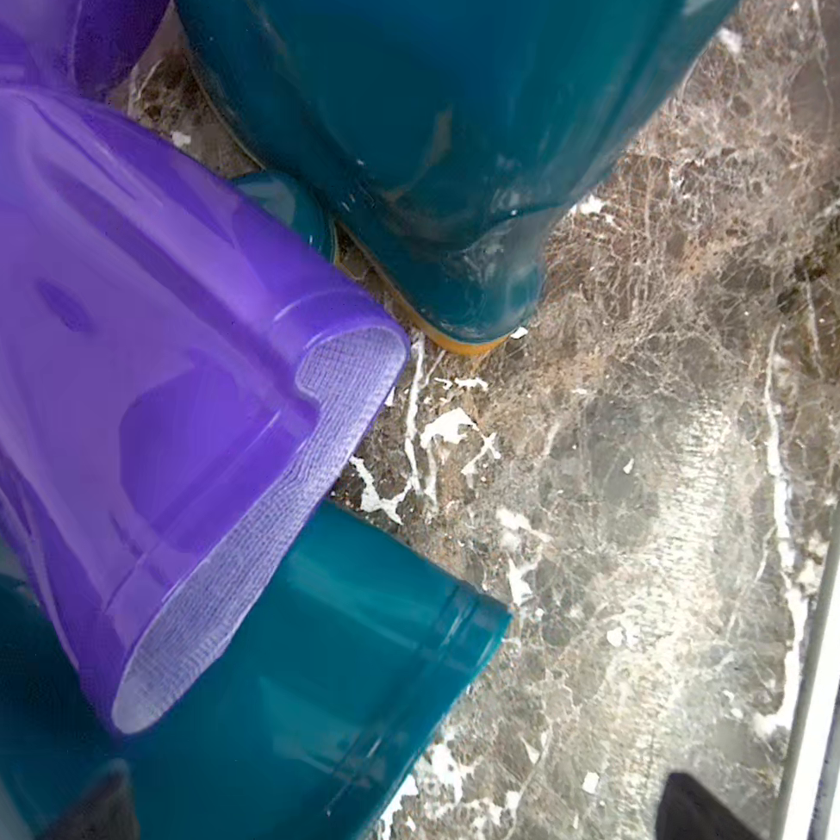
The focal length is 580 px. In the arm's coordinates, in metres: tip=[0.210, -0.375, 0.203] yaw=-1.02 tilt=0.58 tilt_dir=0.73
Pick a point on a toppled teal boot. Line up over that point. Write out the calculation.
Toppled teal boot: pixel (283, 719)
Spot straight below the gripper: (424, 677)
Gap right in the picture ≈ -0.046 m
Gap up in the picture ≈ -0.014 m
Picture right, in the arm's axes = (cos(yaw), sin(yaw)) = (cos(-1.02), sin(-1.02)) = (0.523, -0.852)
Picture up, in the arm's axes = (-sin(yaw), cos(yaw)) = (0.852, 0.523)
Move = gap right × picture right + gap up × picture up = -0.046 × (0.523, -0.852) + (-0.014) × (0.852, 0.523) = (-0.036, 0.032) m
Target = tip + move = (0.210, -0.375) + (-0.036, 0.032) = (0.174, -0.343) m
Length of the move = √((-0.036)² + 0.032²) = 0.048 m
Lined up before moving (within 0.02 m)? 0.048 ≥ 0.02, so no
